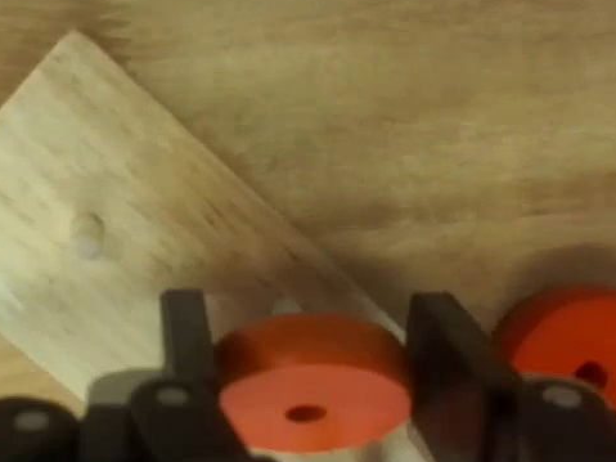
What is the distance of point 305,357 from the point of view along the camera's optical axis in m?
0.161

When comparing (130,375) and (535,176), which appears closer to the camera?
(130,375)

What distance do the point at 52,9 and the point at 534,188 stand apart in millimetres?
105

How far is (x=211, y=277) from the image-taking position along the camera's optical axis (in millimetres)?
189

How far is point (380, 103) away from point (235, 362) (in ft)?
0.210

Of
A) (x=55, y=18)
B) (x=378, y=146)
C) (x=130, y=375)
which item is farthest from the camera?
(x=378, y=146)

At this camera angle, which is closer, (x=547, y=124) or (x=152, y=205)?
(x=152, y=205)

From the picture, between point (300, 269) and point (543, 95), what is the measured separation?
0.197 ft

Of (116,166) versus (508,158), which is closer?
(116,166)

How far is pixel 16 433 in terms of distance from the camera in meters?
0.109

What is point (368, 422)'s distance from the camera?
0.171 metres

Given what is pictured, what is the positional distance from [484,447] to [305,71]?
8.4 cm

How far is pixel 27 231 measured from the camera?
17.7 centimetres

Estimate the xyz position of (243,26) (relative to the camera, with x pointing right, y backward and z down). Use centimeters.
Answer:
(-1.3, -18.5, -4.0)

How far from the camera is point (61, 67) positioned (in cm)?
17.3

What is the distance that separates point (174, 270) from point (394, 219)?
0.048 meters

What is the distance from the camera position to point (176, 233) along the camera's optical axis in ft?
0.608

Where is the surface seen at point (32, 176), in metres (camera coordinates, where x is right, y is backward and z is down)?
(-0.053, -0.175, -0.010)

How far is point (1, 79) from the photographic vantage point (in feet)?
0.578

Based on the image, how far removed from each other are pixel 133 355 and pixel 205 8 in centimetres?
7.1

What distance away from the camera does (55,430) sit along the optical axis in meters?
0.112

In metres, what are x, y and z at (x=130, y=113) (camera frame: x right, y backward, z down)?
(-0.034, -0.178, -0.023)

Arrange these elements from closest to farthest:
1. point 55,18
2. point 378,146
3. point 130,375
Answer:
point 130,375, point 55,18, point 378,146
